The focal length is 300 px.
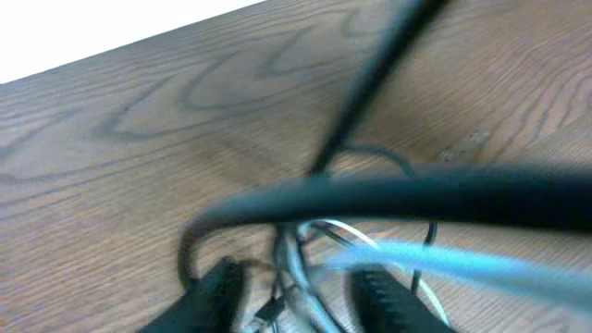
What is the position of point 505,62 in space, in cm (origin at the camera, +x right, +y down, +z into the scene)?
(30.9, -15.6, 44.4)

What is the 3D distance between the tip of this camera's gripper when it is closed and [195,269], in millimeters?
242

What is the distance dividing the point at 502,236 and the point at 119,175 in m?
0.45

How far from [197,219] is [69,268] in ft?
0.41

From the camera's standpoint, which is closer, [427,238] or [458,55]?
[427,238]

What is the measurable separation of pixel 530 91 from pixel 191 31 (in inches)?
19.05

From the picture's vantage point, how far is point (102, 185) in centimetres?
31.5

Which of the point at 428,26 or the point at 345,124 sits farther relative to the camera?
the point at 428,26

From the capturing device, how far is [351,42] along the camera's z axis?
1.371ft

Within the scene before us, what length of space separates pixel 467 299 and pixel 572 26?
1.583 ft

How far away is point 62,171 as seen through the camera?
31.4 centimetres

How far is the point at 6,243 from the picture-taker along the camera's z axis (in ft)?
0.94

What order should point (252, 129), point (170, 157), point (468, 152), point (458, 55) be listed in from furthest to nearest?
1. point (458, 55)
2. point (468, 152)
3. point (252, 129)
4. point (170, 157)

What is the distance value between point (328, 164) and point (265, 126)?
88 millimetres

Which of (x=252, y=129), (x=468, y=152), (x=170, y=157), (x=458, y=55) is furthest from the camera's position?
(x=458, y=55)

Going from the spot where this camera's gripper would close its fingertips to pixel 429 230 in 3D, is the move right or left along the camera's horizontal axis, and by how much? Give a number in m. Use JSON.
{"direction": "right", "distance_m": 0.154}

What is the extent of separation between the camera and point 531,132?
0.41m

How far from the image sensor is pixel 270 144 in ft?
1.16

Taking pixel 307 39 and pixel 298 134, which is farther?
pixel 307 39

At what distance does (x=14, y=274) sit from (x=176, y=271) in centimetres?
14.6

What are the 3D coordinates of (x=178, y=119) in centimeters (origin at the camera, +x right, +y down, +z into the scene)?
(-14.0, -5.4, 34.9)

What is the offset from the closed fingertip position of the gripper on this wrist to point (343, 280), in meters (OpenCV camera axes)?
(0.049, 0.087, 0.223)

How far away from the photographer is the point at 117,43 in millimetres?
365

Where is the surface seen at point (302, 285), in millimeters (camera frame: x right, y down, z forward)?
(5, 123, 311)

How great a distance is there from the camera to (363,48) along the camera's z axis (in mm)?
417

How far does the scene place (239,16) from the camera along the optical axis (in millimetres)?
406

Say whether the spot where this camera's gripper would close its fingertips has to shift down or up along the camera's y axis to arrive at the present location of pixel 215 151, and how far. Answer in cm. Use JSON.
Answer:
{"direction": "up", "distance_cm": 5.1}
